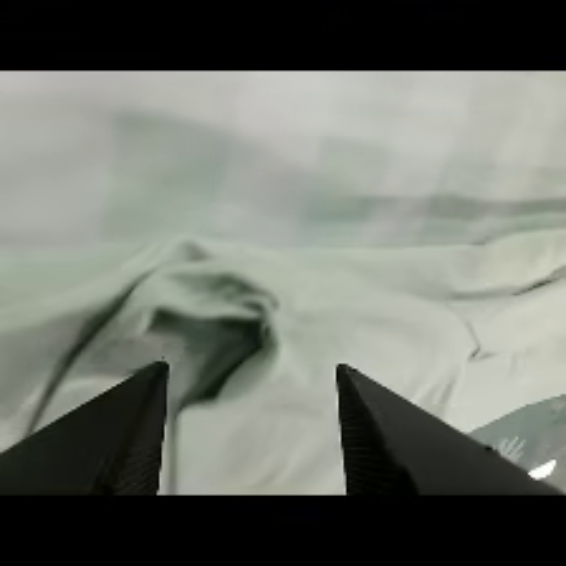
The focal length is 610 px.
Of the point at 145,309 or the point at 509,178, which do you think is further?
the point at 509,178

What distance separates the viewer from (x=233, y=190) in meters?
0.218

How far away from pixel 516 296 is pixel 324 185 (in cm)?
21.7

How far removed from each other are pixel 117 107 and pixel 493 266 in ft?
0.854

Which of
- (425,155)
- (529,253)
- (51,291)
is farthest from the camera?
(529,253)

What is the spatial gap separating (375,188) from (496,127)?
3.22 inches

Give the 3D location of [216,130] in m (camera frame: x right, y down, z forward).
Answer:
(-0.016, -0.054, 0.201)

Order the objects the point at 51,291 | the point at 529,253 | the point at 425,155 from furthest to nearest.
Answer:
the point at 529,253 > the point at 425,155 > the point at 51,291

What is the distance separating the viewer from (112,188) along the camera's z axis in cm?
18.9

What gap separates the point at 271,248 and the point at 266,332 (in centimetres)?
4.1

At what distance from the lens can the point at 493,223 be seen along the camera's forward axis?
33.9 cm

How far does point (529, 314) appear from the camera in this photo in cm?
42.4

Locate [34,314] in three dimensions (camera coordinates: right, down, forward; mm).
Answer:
(-73, 7, 193)

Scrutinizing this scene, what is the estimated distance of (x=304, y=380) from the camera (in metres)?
0.300

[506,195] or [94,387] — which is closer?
[94,387]

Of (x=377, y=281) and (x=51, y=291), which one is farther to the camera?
(x=377, y=281)

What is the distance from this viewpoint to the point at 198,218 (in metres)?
0.214

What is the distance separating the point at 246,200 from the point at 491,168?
154 mm

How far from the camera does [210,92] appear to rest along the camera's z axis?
194 mm

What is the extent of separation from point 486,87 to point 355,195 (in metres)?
0.085

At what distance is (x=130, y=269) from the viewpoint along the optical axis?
207 millimetres

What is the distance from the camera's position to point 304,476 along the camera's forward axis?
0.348 meters

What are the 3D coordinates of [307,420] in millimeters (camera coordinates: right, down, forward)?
(23, 68, 320)
